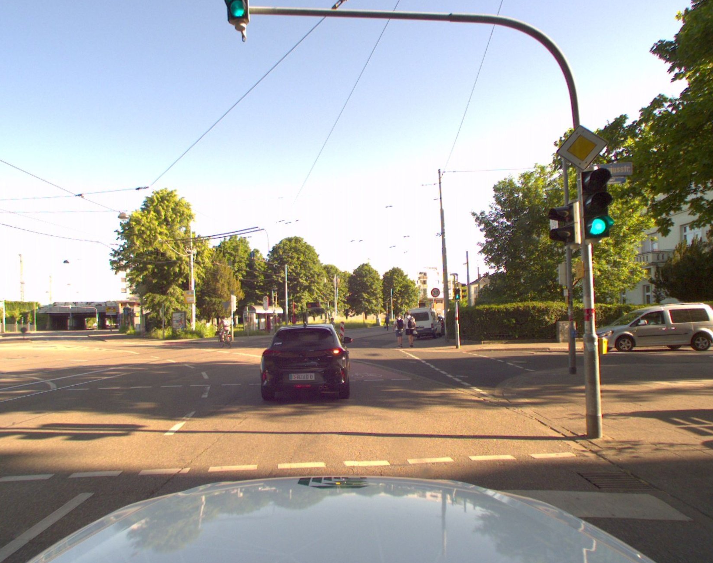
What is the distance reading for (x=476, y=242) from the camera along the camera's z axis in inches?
1054

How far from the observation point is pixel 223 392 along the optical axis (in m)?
8.59

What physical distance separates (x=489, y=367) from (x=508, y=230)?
17448mm

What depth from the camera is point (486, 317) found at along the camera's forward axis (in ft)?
72.0

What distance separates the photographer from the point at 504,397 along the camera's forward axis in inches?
312

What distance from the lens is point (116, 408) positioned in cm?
697

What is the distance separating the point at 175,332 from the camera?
3885 cm

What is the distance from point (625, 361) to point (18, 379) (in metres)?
18.0

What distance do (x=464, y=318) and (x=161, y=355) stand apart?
15.6 meters

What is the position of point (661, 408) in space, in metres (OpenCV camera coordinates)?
(4.67, 1.94, 6.72)

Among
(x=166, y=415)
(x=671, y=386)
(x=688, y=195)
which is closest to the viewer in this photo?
(x=166, y=415)

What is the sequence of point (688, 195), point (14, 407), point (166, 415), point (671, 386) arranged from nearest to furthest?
point (166, 415)
point (14, 407)
point (671, 386)
point (688, 195)

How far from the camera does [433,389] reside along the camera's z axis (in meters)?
8.94

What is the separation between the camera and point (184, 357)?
17321mm

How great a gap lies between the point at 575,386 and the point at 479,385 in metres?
1.84

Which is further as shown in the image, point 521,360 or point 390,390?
point 521,360

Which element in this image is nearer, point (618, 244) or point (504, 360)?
point (504, 360)

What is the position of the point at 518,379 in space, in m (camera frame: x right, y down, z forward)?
(3.83, 2.32, 10.23)

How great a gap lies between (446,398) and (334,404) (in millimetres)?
2131

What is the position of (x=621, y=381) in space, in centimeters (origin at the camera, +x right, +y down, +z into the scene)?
(562, 212, 929)

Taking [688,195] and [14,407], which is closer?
[14,407]

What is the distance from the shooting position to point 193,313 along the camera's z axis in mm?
38845

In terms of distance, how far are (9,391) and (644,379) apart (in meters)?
14.2
